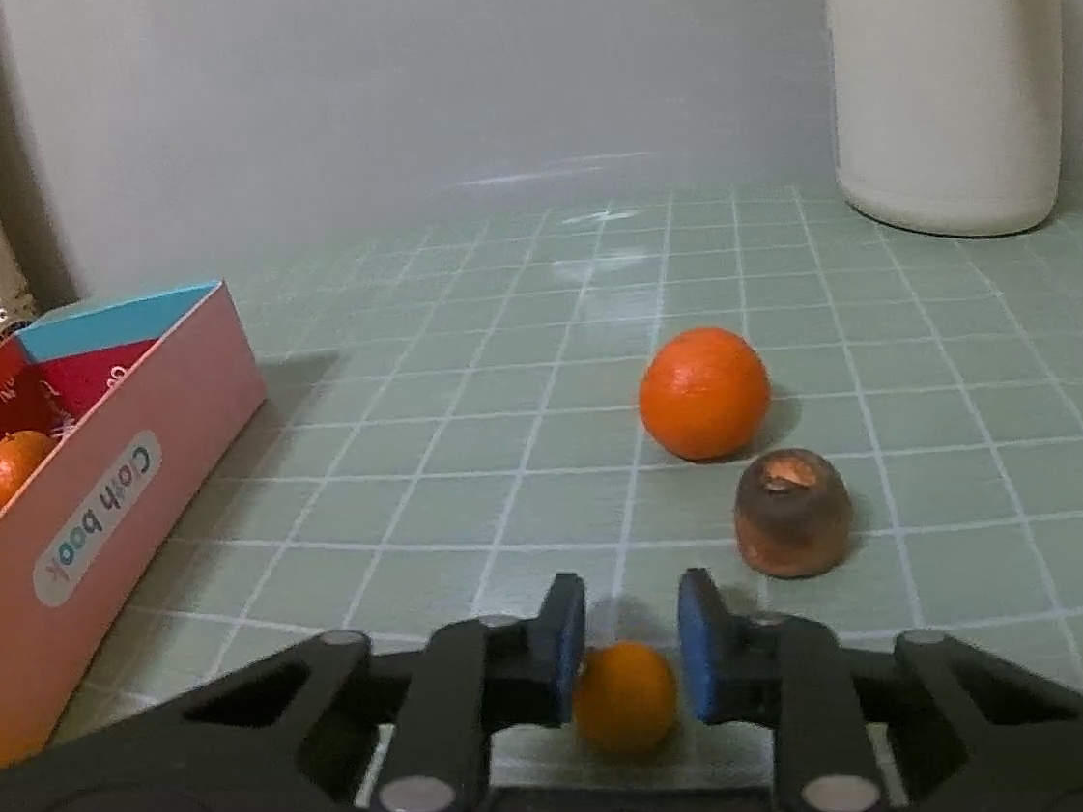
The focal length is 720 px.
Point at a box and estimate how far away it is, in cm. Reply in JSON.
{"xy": [109, 480], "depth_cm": 18.8}
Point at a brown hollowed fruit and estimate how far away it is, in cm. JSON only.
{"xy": [790, 523], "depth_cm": 15.6}
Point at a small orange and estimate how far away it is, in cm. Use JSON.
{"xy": [623, 697], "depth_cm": 11.7}
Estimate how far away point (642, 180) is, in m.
0.460
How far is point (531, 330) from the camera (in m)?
0.303
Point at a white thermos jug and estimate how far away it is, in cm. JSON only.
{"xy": [945, 26], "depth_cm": 26.4}
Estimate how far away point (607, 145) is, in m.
0.451
